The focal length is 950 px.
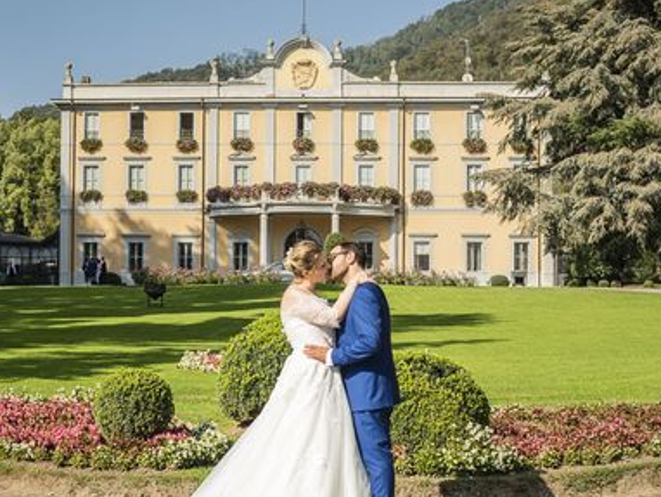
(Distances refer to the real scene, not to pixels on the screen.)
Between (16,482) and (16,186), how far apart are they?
56.8 meters

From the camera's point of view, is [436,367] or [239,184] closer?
[436,367]

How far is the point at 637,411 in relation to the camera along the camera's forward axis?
847 cm

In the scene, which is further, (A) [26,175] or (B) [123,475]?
(A) [26,175]

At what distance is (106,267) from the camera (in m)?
43.9

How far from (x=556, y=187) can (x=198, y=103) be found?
1753 cm

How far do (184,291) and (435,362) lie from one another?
2278 cm

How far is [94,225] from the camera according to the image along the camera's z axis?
44.5 metres

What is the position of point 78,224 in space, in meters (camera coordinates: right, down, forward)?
(-11.67, -1.12, 44.38)

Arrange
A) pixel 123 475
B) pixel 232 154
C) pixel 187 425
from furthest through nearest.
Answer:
1. pixel 232 154
2. pixel 187 425
3. pixel 123 475

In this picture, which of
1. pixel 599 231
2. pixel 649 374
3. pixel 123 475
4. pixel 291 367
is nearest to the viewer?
pixel 291 367

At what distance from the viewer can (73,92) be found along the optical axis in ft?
147

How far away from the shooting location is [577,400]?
9885 millimetres

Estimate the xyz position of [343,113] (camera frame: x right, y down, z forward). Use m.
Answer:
(0.60, -6.21, 44.19)

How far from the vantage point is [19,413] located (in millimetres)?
7898

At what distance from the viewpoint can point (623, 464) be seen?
690 centimetres

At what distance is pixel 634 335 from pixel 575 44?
20.5m

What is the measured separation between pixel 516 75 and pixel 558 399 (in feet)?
103

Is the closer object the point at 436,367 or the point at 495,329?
the point at 436,367

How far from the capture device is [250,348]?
317 inches

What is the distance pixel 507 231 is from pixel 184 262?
15.0 metres

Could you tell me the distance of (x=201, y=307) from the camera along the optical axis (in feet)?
75.3

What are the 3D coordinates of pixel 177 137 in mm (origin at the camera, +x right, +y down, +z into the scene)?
(-7125, -5145, 44659)
